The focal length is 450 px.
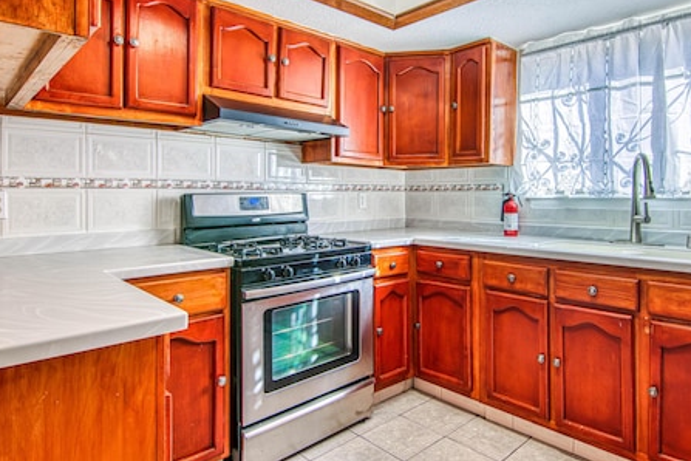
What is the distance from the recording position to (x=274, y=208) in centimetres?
264

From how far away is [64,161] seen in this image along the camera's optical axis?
6.68 ft

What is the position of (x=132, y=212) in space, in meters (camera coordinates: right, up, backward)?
(-1.02, 0.09, -2.22)

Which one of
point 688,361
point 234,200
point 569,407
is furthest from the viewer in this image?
point 234,200

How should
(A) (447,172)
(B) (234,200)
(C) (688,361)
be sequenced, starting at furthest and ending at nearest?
(A) (447,172)
(B) (234,200)
(C) (688,361)

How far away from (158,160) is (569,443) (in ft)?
7.89

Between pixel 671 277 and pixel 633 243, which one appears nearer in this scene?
pixel 671 277

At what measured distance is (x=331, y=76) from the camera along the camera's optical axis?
2.65 meters

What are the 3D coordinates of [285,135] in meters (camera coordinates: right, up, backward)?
(-0.33, 0.54, -2.51)

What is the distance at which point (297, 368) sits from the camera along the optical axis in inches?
84.9

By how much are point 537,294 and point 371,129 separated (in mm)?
1454

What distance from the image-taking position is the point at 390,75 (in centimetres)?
295

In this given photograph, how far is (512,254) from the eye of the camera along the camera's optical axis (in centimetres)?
220

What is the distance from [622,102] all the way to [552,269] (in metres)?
1.06

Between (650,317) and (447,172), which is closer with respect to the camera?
(650,317)

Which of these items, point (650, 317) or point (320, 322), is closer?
point (650, 317)

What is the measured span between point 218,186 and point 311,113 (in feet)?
2.19

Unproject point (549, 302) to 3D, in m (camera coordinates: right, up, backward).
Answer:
(0.97, -0.34, -2.09)

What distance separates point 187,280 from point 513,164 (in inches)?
81.4

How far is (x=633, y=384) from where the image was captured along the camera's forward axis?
73.2 inches

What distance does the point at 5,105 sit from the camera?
1774 millimetres

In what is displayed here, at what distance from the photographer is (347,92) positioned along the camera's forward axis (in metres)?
2.75

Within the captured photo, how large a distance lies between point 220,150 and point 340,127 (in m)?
0.68
